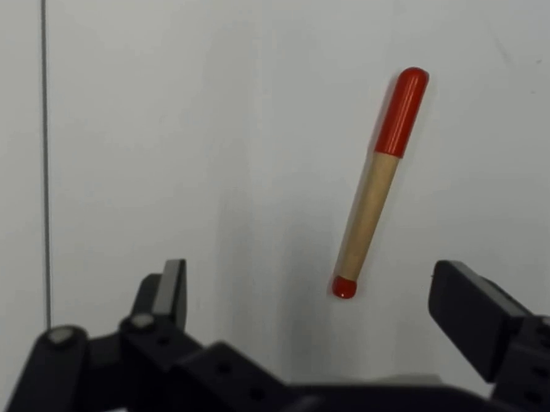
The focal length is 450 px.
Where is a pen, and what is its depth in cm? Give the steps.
Pixel: (374, 190)
Edges: (338, 296), (414, 68)
Size in pixels = sqrt((414 - 338)^2 + (296 - 68)^2) = 240 px
Actual size ≈ 13.2 cm
Distance = focal length * actual size / size in pixels = 450 * 13.2 / 240 = 24.8 cm
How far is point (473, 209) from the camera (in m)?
0.264
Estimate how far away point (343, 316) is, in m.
0.274
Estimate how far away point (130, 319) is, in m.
0.118
